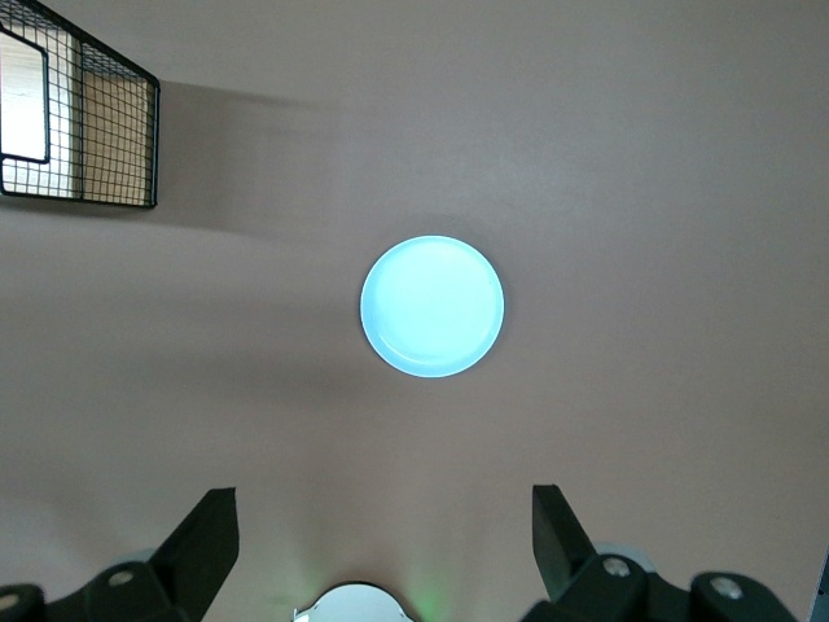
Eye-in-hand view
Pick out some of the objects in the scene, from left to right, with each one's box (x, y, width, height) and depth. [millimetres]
black wire basket: [0, 0, 161, 207]; 476 mm
light blue plate: [360, 236, 144, 141]; 662 mm

